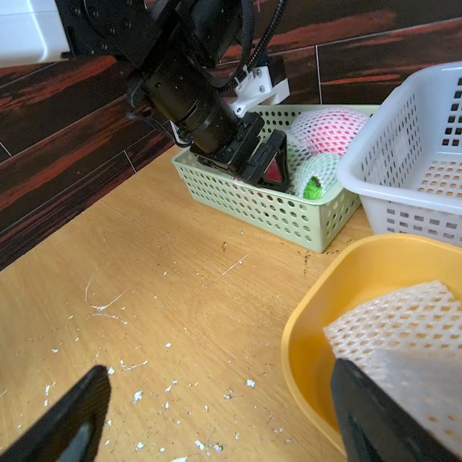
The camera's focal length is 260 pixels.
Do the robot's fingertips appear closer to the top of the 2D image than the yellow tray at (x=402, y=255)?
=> no
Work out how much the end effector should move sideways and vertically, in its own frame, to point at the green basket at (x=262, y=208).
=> right 5.9cm and down 4.3cm
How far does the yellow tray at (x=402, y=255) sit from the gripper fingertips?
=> 20.9cm
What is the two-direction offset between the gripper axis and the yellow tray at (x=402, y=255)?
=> right 16.1cm and down 3.2cm
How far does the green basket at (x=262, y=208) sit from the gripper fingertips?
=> 26.7cm
